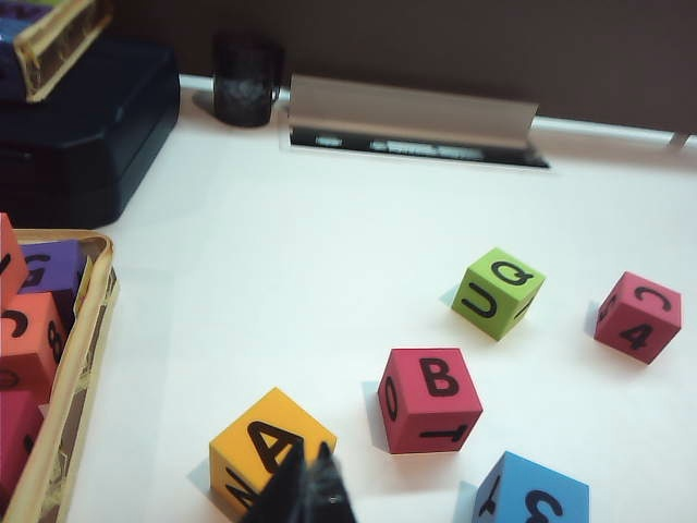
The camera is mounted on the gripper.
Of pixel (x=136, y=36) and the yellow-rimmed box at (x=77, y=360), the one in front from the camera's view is the yellow-rimmed box at (x=77, y=360).
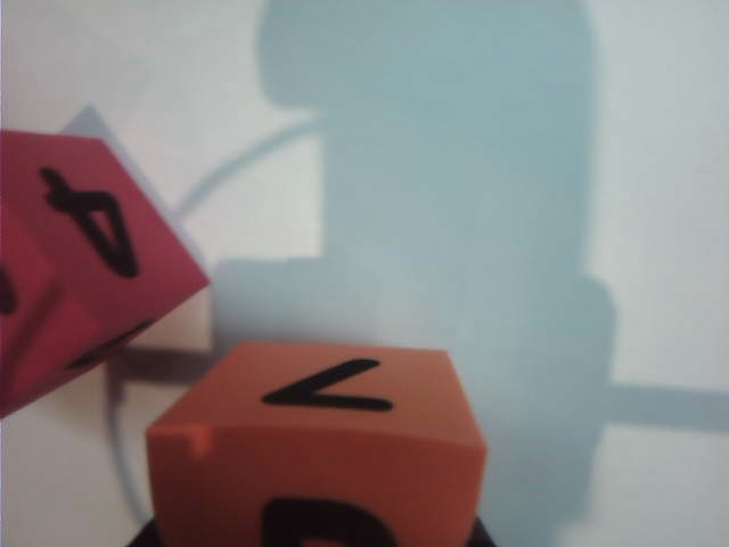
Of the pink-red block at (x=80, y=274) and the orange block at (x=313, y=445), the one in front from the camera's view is the orange block.
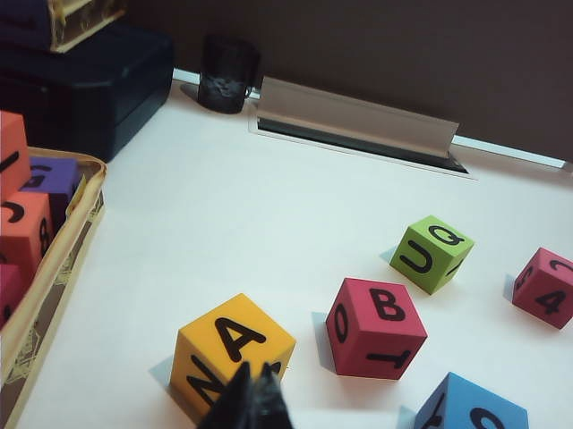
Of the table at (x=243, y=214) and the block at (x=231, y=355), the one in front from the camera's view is the block.
